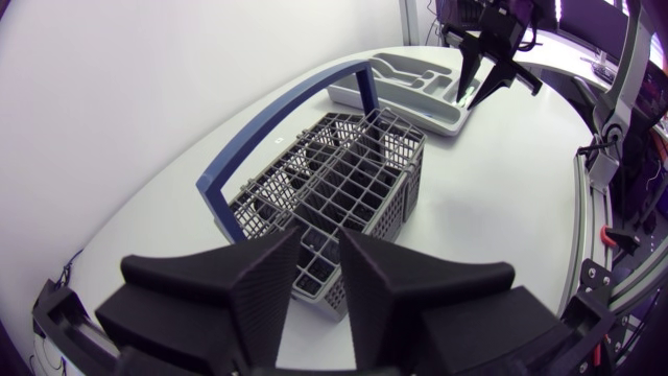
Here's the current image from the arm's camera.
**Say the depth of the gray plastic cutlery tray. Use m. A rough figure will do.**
~0.47 m

